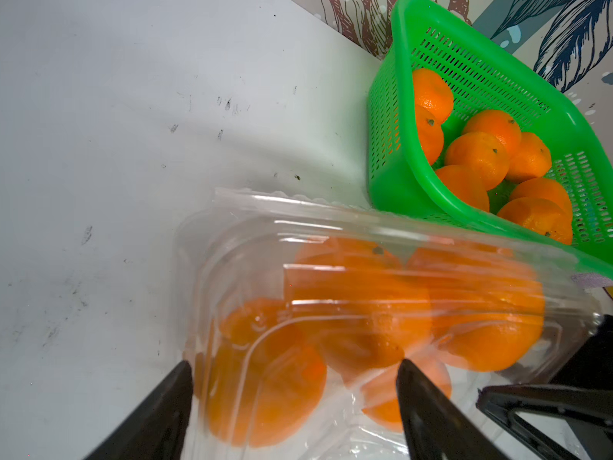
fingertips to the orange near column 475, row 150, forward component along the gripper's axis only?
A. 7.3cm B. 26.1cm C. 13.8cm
B. 26.1cm
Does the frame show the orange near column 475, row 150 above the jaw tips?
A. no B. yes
B. yes
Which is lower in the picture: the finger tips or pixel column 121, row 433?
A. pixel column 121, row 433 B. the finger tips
A. pixel column 121, row 433
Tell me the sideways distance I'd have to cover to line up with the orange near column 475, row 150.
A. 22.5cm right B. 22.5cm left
A. 22.5cm right
